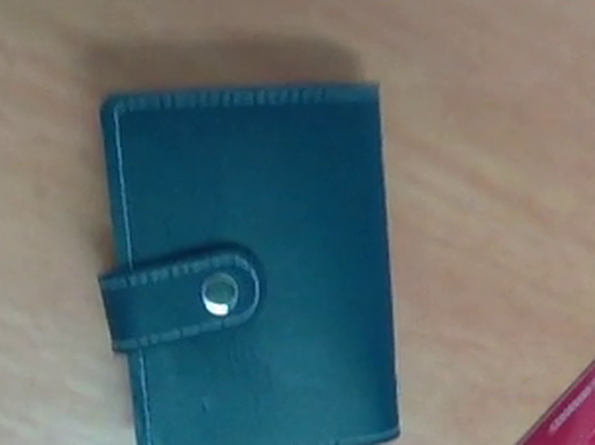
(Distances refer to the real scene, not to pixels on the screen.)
**Next, the distance between the spot at pixel x=244, y=259 and the spot at pixel x=344, y=73.**
about 6.5 cm

**camera to the spot at pixel x=54, y=30 distance pls**
about 20.6 cm

**Estimate the real-world distance between the spot at pixel x=54, y=30 and the spot at pixel x=171, y=159.**
about 4.7 cm

**Which is nearer to us in this shot, the spot at pixel x=533, y=289 or the spot at pixel x=244, y=259?**
the spot at pixel x=244, y=259

**Which is farther out, the spot at pixel x=171, y=159 or the spot at pixel x=486, y=140?**
the spot at pixel x=486, y=140

